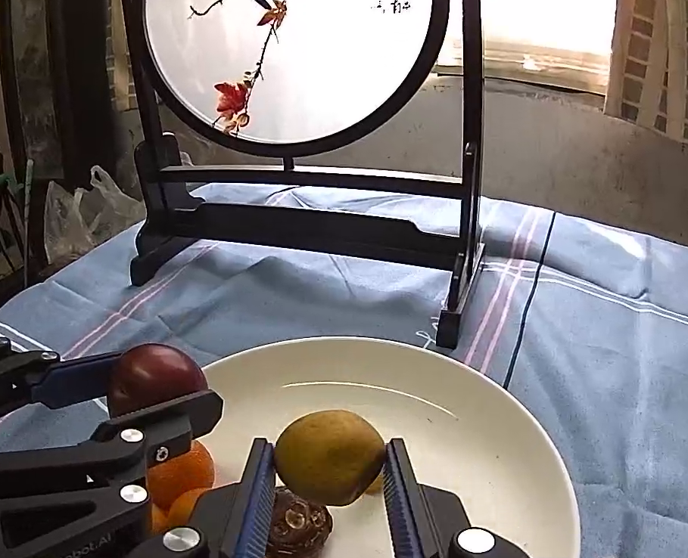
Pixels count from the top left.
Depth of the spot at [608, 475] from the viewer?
Roughly 23.2 cm.
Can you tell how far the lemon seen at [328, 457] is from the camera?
The lemon seen at [328, 457] sits about 10.6 cm away.
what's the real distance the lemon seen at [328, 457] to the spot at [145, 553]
5.1 cm
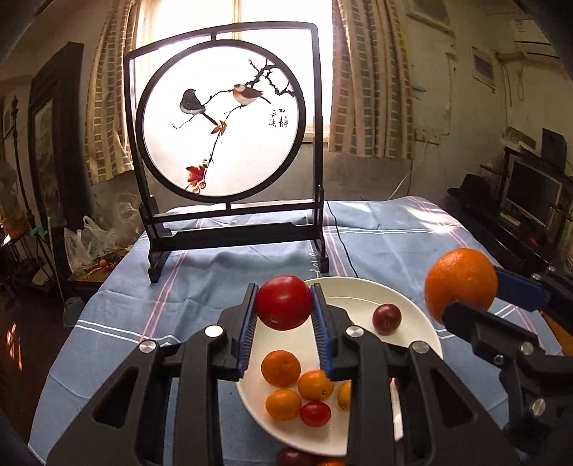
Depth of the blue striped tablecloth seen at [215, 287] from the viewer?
Roughly 36.5 cm.
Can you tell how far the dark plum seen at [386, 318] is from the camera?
The dark plum seen at [386, 318] sits about 25.0 cm away.
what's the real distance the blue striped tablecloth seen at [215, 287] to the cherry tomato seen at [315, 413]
26.7 cm
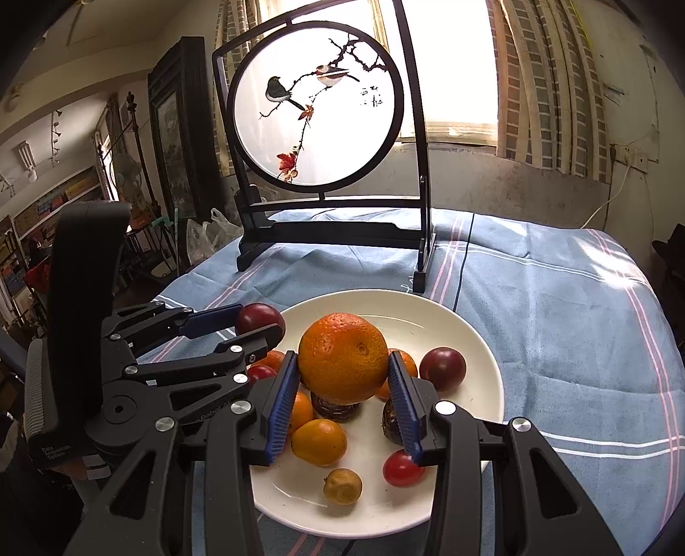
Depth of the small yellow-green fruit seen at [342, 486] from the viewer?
Roughly 14.0 cm.
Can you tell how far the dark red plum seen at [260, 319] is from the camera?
The dark red plum seen at [260, 319] sits about 18.2 cm away.
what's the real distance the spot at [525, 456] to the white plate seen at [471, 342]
19.1 cm
